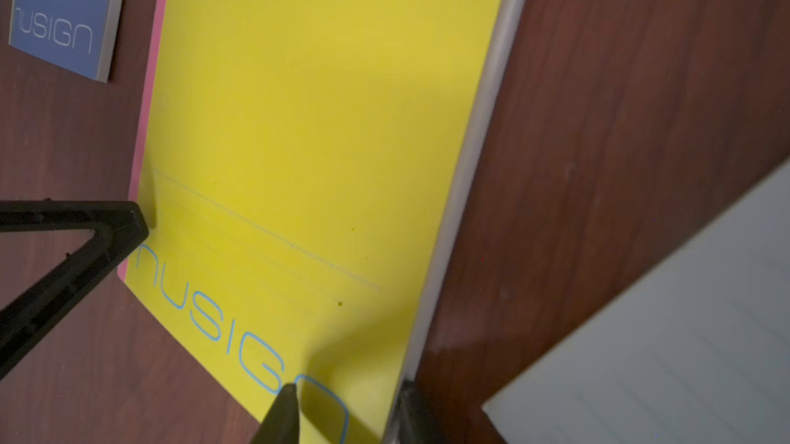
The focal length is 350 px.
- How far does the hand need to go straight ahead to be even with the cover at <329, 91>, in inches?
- 1.5 inches from the fingertips.
